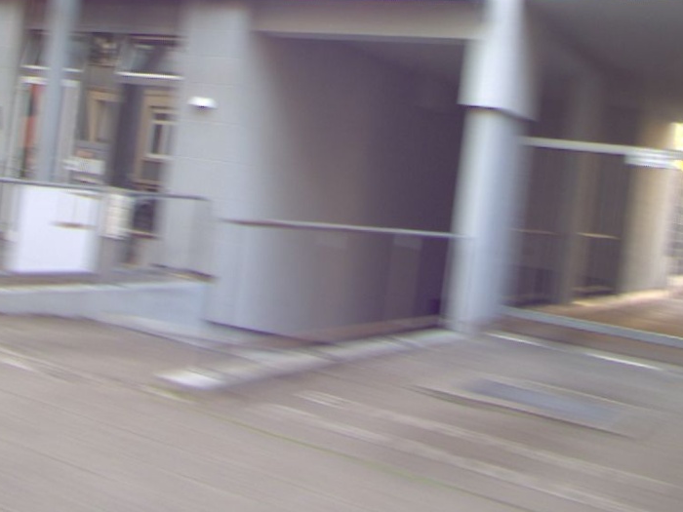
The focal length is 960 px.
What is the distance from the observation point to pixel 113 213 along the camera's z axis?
10.0 metres

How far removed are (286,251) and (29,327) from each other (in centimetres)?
507

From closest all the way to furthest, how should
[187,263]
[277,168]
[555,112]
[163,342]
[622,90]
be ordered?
[163,342]
[187,263]
[277,168]
[622,90]
[555,112]

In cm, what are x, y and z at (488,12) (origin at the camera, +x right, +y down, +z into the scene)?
(155, -250, 1017)

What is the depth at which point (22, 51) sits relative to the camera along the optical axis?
13.3 m

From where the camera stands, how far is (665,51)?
1228 centimetres

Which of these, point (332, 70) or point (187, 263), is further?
point (332, 70)

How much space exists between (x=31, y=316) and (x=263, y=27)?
456cm

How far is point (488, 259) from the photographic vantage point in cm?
1070

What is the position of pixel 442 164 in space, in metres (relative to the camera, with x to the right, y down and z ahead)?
(1.81, -1.61, 17.52)

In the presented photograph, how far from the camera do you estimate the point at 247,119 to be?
11.8 meters

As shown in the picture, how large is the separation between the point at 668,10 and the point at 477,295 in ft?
11.4

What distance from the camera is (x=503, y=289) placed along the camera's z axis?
11240mm

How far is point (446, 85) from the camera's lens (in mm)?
16217

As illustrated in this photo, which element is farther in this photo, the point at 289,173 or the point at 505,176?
the point at 289,173

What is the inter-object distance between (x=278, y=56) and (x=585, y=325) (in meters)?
5.43

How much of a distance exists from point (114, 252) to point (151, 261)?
1809 mm

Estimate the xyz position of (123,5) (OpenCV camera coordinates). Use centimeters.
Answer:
(-292, -321, 1251)

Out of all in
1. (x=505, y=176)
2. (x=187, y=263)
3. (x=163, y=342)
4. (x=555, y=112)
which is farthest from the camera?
(x=555, y=112)

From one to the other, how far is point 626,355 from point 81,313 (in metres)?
5.90

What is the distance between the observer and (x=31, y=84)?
1330 cm

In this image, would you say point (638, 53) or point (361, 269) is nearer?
point (638, 53)

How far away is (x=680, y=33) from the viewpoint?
36.4 ft
